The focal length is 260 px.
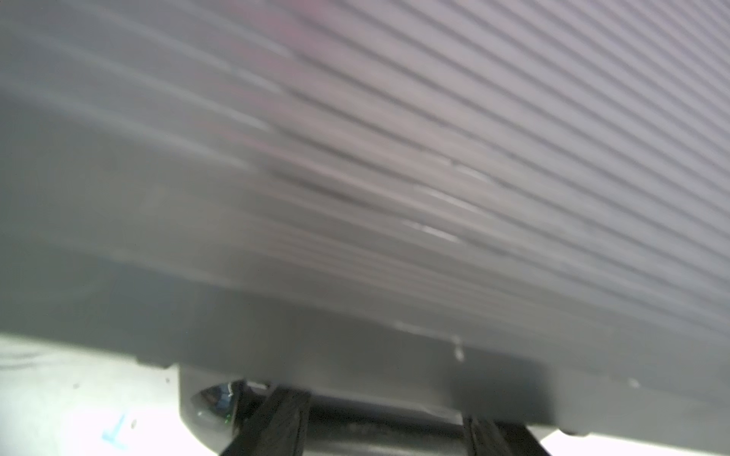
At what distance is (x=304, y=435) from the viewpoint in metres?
0.09

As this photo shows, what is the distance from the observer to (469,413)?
7.0cm

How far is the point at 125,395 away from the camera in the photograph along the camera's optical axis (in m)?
0.10

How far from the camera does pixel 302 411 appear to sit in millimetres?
86

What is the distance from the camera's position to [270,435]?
0.07 m

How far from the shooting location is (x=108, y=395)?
0.313 feet

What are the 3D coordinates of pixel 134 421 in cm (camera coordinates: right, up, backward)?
(-9.1, -6.9, -9.7)

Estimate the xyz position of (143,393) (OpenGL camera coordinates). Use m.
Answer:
(-0.089, -0.060, -0.099)

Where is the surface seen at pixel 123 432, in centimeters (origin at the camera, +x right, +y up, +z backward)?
(-9.4, -7.2, -9.6)

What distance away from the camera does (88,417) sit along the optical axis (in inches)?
3.66

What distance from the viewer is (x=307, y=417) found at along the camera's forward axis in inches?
3.53

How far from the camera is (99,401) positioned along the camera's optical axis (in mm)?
95
